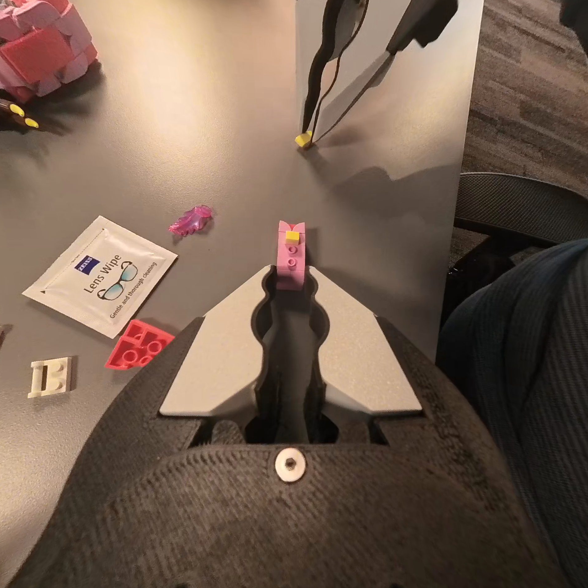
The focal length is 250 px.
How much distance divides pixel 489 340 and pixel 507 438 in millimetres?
70

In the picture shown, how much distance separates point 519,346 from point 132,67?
0.339 meters

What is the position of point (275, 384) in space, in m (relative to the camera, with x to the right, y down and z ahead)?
(-0.010, 0.049, 0.135)

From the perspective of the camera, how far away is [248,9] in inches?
8.92

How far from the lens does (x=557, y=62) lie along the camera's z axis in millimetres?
1659

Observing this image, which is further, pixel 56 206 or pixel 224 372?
pixel 56 206

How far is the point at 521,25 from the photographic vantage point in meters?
1.725

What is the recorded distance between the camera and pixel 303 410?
135mm

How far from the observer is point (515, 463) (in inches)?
6.11

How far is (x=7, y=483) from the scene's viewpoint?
0.104 metres

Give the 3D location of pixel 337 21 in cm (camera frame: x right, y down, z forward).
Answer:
(2.6, -16.7, 15.4)

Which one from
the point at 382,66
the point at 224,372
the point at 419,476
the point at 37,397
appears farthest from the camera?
the point at 382,66

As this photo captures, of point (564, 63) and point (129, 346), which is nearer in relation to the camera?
point (129, 346)

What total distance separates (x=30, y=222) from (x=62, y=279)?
0.133 feet

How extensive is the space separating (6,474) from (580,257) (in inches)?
13.50

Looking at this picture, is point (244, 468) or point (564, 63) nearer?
point (244, 468)

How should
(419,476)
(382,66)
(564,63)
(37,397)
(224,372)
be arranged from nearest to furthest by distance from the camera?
(419,476) → (224,372) → (37,397) → (382,66) → (564,63)

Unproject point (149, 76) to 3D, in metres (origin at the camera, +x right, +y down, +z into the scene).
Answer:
(-0.106, -0.159, 0.183)

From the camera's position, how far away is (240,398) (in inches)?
2.63

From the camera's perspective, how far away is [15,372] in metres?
0.116

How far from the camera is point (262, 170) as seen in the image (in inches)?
6.97

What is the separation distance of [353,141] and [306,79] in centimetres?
6.0

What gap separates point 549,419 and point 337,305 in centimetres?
14.9
